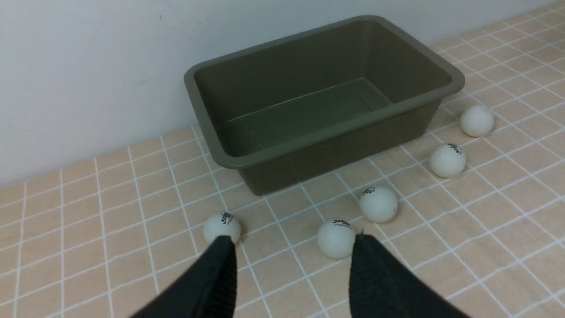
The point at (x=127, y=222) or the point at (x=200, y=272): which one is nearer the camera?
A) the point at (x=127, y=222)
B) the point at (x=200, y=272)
B) the point at (x=200, y=272)
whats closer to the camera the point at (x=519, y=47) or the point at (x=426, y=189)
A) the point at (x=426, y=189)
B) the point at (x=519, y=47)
A) the point at (x=426, y=189)
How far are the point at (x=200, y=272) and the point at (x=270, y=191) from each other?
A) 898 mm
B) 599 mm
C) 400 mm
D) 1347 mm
C) 400 mm
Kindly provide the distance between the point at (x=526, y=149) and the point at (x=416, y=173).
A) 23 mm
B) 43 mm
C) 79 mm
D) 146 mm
D) 146 mm
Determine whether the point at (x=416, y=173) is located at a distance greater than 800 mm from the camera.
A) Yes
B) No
B) No
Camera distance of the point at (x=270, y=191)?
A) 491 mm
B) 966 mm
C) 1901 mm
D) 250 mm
A) 491 mm
